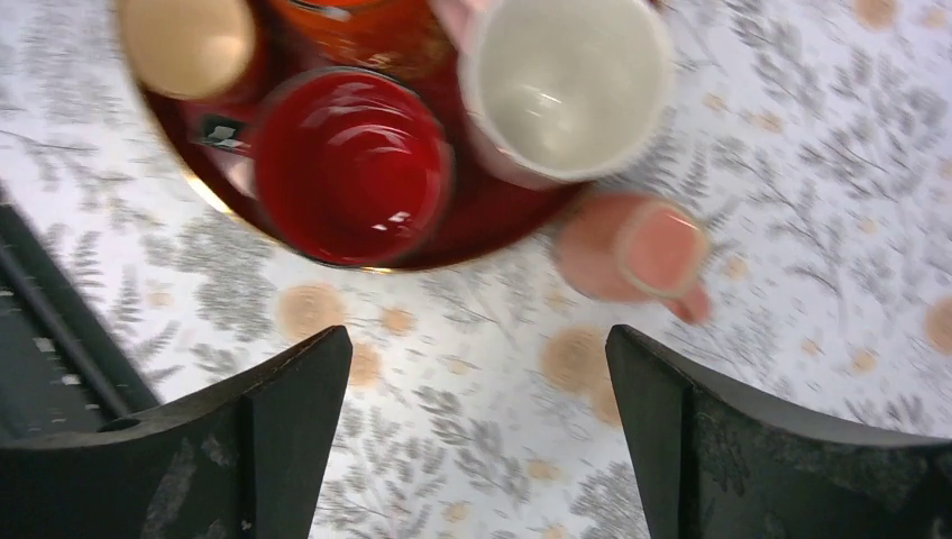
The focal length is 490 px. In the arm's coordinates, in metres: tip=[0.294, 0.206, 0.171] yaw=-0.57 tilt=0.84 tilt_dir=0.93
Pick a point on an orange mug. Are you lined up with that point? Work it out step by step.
Orange mug: pixel (375, 34)
Spot straight below the gripper: (461, 294)
Gap right in the image ≈ -0.042 m
Gap up in the image ≈ 0.131 m
Image right, in the arm's axes = (cos(yaw), sin(yaw)) = (cos(-0.57), sin(-0.57)) = (0.842, -0.540)
Image up, in the arm's axes = (-sin(yaw), cos(yaw)) = (0.540, 0.842)
Move = gap right × image right + gap up × image up = -0.042 × (0.842, -0.540) + 0.131 × (0.540, 0.842) = (0.035, 0.133) m
New position = tip + move = (0.294, 0.206) + (0.035, 0.133) = (0.329, 0.339) m
Distance to move = √(0.035² + 0.133²) = 0.138 m
Lined up (within 0.02 m)? 0.138 ≥ 0.02, so no
